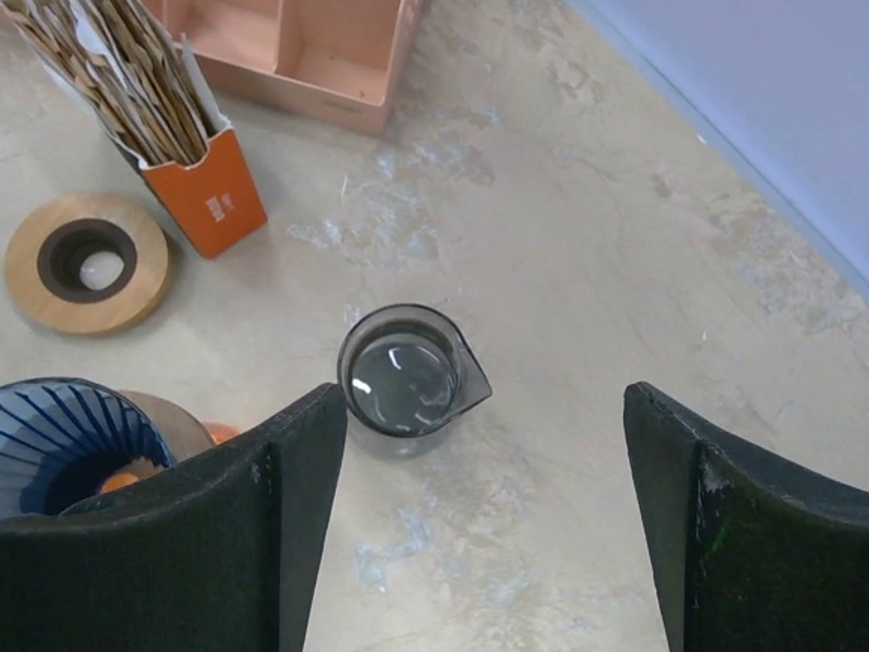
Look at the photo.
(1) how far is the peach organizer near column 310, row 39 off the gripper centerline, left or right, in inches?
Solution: From here, 5.6 inches left.
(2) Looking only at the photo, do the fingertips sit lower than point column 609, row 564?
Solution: No.
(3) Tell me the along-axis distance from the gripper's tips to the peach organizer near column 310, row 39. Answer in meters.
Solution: Something like 0.399 meters.
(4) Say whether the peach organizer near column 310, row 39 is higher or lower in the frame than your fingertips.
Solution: The peach organizer near column 310, row 39 is higher in the frame.
